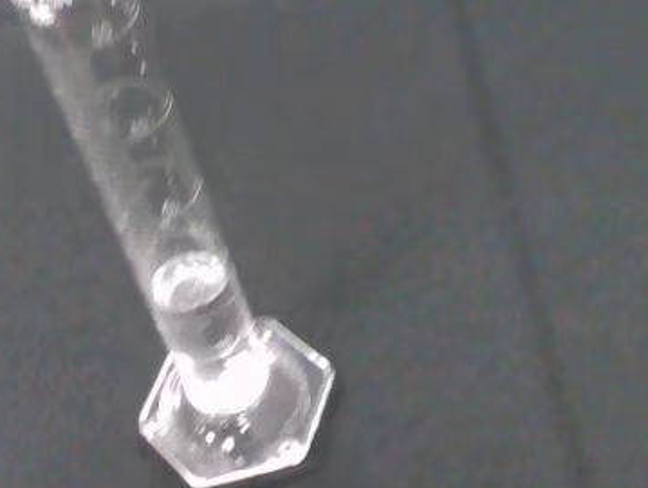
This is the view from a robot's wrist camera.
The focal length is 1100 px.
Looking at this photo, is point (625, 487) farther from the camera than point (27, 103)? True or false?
False.
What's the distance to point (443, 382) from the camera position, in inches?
13.7 inches.
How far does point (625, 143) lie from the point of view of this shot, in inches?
16.0 inches.
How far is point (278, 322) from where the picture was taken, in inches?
14.7 inches.
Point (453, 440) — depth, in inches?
13.1 inches.
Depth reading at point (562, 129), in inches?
16.4 inches.
